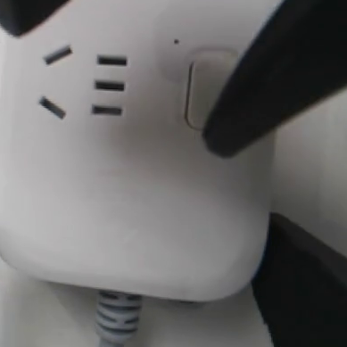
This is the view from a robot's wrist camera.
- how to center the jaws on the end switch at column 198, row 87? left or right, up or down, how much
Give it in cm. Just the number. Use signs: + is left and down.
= (-1.6, -4.9)
